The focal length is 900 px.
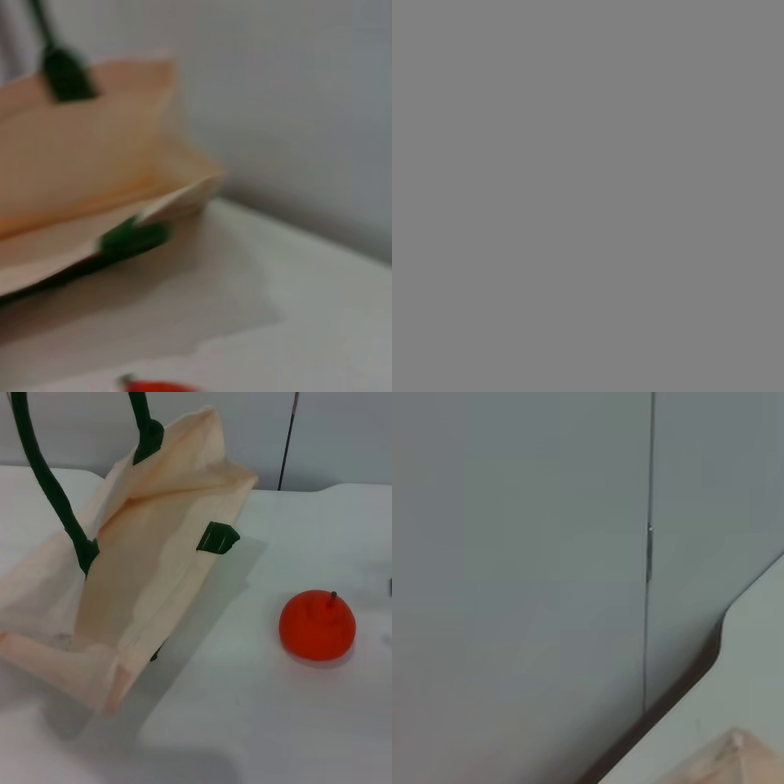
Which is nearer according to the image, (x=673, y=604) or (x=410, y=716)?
(x=410, y=716)

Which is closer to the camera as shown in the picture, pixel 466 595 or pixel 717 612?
pixel 466 595

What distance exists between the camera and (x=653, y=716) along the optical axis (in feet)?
2.183

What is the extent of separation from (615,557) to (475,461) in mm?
152

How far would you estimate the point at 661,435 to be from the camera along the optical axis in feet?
1.554

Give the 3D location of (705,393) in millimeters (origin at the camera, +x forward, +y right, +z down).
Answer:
(488, 63, -104)

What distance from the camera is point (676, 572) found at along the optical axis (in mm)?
572

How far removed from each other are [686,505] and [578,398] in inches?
6.11

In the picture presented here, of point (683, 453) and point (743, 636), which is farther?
point (743, 636)

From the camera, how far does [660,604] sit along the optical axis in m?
0.579

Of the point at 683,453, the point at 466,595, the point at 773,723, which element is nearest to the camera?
the point at 466,595

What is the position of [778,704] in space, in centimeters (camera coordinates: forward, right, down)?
(61.7, 12.7, 7.8)

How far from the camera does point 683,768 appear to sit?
0.587 metres

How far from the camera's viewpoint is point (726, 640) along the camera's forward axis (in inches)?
25.65

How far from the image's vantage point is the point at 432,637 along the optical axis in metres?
0.409

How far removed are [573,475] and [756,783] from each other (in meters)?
0.256

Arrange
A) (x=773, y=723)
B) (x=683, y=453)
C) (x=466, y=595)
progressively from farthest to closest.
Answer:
(x=773, y=723), (x=683, y=453), (x=466, y=595)

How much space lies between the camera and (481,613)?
43.0 centimetres

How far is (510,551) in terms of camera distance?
16.56 inches

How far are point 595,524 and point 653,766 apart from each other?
0.193 metres

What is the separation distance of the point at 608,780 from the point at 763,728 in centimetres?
11.0

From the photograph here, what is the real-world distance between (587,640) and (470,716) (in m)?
0.091

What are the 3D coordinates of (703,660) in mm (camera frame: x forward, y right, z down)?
(687, 86, 54)
